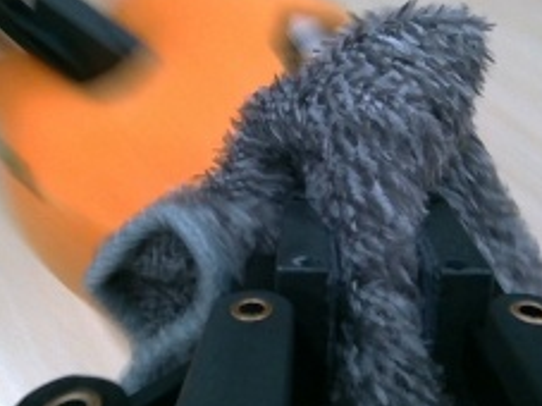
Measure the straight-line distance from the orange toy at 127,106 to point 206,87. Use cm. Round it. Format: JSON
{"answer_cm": 2}
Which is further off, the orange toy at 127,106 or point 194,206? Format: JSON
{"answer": "orange toy at 127,106"}
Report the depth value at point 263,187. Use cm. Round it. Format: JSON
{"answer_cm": 9}
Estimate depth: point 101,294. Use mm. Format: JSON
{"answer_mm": 98}
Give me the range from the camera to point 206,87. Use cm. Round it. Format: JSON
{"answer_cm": 11}
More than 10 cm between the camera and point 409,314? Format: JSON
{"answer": false}
